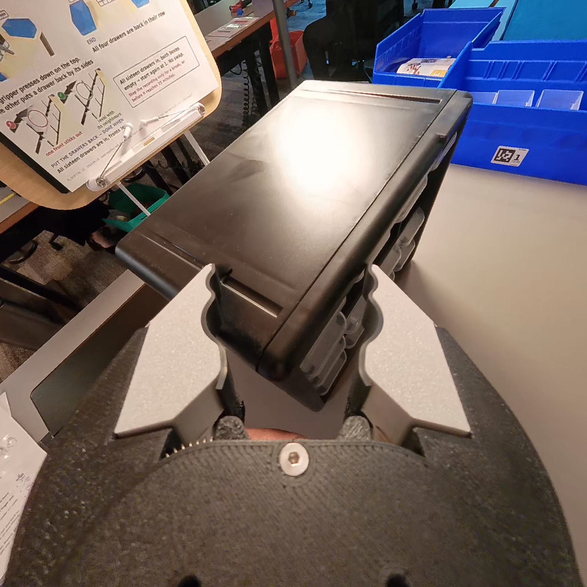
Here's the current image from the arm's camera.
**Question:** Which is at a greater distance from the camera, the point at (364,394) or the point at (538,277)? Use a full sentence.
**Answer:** Depth comparison of the point at (364,394) and the point at (538,277): the farther is the point at (538,277).

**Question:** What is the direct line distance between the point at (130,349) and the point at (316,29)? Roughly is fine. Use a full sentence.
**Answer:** The real-world distance between the point at (130,349) and the point at (316,29) is approximately 2.72 m.

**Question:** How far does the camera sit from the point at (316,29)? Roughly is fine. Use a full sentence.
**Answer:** The distance between the lens and the point at (316,29) is 1.88 m.

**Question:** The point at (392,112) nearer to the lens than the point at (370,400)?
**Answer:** no

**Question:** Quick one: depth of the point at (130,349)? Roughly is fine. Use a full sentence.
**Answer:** The distance between the lens and the point at (130,349) is 0.08 m.

